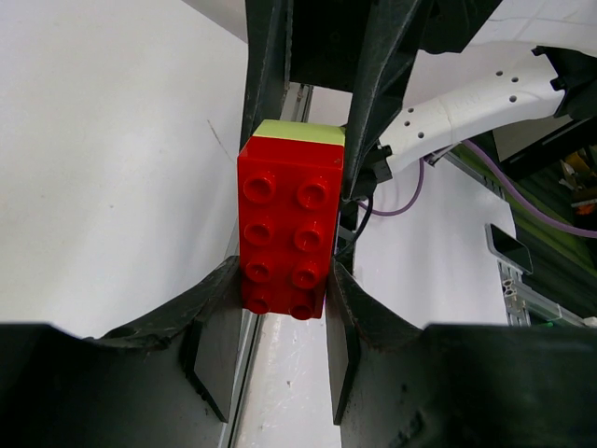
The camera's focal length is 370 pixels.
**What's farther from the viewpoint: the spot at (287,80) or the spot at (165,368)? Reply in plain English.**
Between the spot at (165,368) and the spot at (287,80), the one that lies farther from the camera is the spot at (287,80).

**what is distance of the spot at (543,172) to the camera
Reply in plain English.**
The picture puts the spot at (543,172) at a depth of 3732 mm.

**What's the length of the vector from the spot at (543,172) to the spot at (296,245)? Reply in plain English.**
The distance of the spot at (543,172) from the spot at (296,245) is about 4441 mm.

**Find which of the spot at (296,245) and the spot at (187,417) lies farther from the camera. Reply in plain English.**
Between the spot at (296,245) and the spot at (187,417), the more distant from the lens is the spot at (296,245).

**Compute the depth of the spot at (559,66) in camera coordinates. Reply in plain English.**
The distance between the camera and the spot at (559,66) comes out to 371 mm.

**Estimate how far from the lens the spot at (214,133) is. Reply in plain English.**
Looking through the camera, the spot at (214,133) is about 515 mm away.

